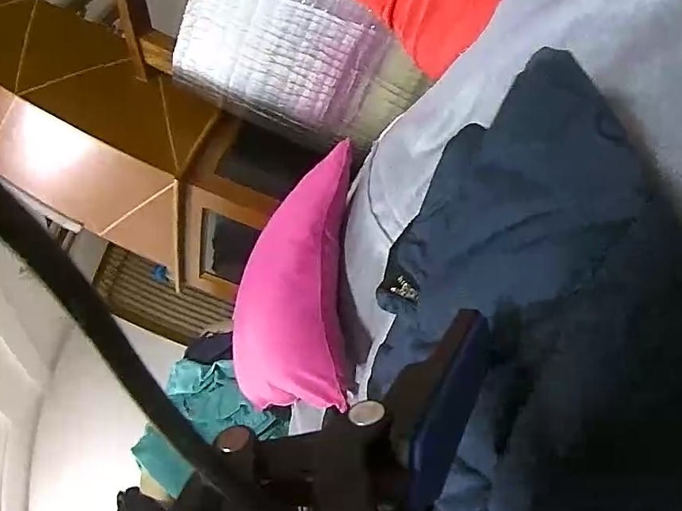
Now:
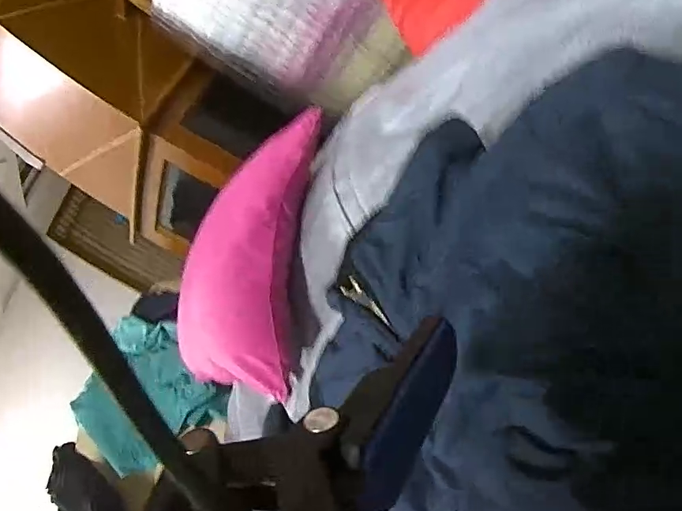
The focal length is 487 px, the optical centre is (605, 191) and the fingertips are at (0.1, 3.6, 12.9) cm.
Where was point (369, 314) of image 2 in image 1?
[417, 307]
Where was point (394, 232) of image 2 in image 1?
[432, 229]
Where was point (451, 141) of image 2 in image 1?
[471, 146]
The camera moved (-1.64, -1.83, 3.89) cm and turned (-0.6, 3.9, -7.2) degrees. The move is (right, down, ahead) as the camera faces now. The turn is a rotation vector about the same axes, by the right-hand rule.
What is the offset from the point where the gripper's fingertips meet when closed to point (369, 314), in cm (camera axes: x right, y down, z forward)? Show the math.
Match in image 1: (417, 307)
Lens distortion: too large to triangulate
Depth ~ 29.8 cm
Right of the camera ~ -16.1 cm
Down from the camera ~ 8.4 cm
From the fingertips = (right, down, depth) - fingertips = (-16.1, 8.4, 29.8) - (0.1, 3.6, 12.9) = (-16.2, 4.8, 16.9) cm
Would closing now pinch that exact spot? no
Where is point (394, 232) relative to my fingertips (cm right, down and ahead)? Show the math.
Match in image 1: (432, 229)
Lens distortion: noticeable, but triangulation still works here
With the camera's turn undone = (432, 229) rotated by (0.6, -3.9, 7.2) degrees = (391, 200)
Shift in y = 200 - 232 = -32 px
Pixels from centre = 200 - 191 = 9 px
Depth = (focal length * move down - pixels from centre * move ahead) / shift = (487 * (-1.83) - 9 * 3.89) / (-32) = (-891.21 - 35.01) / (-32) = -926.22 / (-32) = 28.9 cm
Right of the camera ~ -13.4 cm
Down from the camera ~ 2.6 cm
From the fingertips = (right, down, depth) - fingertips = (-13.4, 2.6, 28.9) - (0.1, 3.6, 12.9) = (-13.5, -1.0, 16.0) cm
Would closing now pinch that exact spot? no
